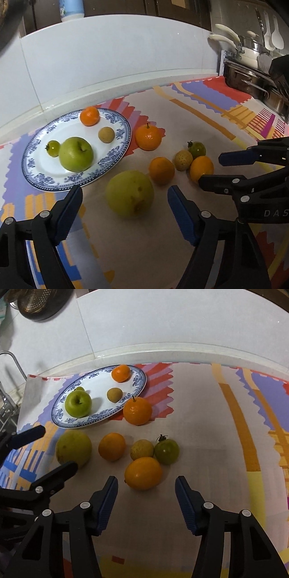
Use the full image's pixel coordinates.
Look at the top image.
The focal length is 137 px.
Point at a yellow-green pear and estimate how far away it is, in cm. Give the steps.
Location: (130, 193)
Opposite edges: (107, 202), (153, 186)
Apparent size = √((153 − 107)² + (202 − 186)²) = 49 px
Real size ≈ 4.5 cm
Distance = focal length × real size / apparent size = 137 × 4.5 / 49 = 12.6 cm
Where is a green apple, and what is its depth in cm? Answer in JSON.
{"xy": [76, 154], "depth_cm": 16.5}
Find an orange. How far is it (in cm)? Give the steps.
Location: (89, 115)
Opposite edges: (81, 122), (98, 111)
Apparent size = √((98 − 81)² + (122 − 111)²) = 20 px
Real size ≈ 4.0 cm
Distance = focal length × real size / apparent size = 137 × 4.0 / 20 = 27.4 cm
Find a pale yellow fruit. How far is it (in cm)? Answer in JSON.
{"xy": [183, 160], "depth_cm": 16.3}
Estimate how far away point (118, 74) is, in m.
0.324
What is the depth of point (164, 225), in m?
0.127
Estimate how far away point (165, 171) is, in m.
0.152
